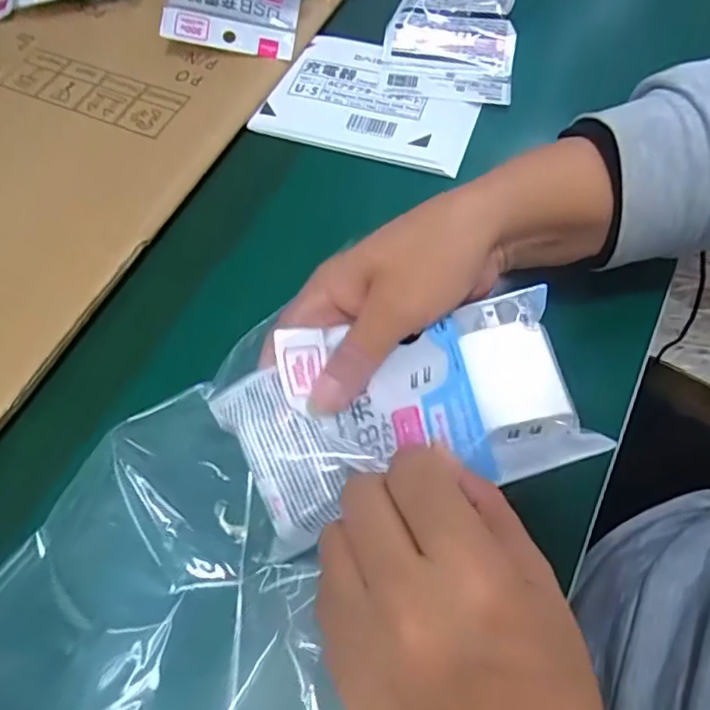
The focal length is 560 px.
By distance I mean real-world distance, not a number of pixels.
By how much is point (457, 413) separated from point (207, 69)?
347 millimetres

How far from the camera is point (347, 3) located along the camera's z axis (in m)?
0.49

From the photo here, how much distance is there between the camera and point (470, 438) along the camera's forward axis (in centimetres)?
22.9

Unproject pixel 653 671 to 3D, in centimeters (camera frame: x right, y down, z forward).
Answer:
(14.8, 15.7, 27.9)

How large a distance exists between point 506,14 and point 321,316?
32.8 cm

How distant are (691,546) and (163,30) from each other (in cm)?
49.5

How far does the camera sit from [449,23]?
16.88 inches

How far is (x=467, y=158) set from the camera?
0.39 meters

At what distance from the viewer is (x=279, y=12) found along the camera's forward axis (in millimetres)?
441

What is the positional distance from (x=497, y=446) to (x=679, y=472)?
33.2 centimetres

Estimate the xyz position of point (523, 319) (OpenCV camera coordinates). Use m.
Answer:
(0.074, -0.016, 0.248)

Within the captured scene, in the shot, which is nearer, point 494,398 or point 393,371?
point 494,398

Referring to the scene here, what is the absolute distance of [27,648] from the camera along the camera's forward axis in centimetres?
25.0

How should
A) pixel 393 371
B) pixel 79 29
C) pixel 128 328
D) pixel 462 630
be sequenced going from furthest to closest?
pixel 79 29 > pixel 128 328 > pixel 393 371 > pixel 462 630

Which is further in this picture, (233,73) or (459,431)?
(233,73)

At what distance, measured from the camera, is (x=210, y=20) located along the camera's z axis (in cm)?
42.8

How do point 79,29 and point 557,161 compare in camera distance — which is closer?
point 557,161

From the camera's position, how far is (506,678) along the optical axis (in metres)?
0.16

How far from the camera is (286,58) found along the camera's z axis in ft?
1.42

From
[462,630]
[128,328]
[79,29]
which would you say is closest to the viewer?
[462,630]

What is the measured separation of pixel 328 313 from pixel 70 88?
1.044 ft

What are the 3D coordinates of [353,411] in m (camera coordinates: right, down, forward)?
(-0.001, 0.027, 0.264)

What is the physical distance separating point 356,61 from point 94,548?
0.39m
